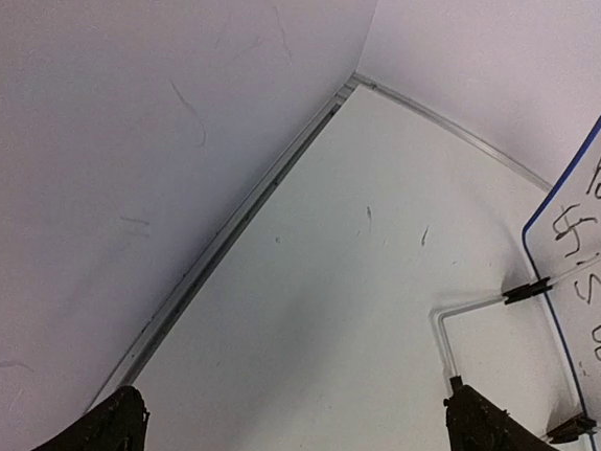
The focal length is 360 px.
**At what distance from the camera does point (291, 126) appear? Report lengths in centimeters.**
I'd estimate 37.9 centimeters.

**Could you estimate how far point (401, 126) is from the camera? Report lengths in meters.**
The camera is 0.445 meters from point (401, 126).

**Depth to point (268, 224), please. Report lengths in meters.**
Approximately 0.340 meters.

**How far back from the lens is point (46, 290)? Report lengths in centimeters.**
Close to 15.3 centimeters.

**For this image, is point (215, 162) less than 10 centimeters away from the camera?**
no

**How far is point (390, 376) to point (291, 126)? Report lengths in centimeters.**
It's about 27.1 centimeters.

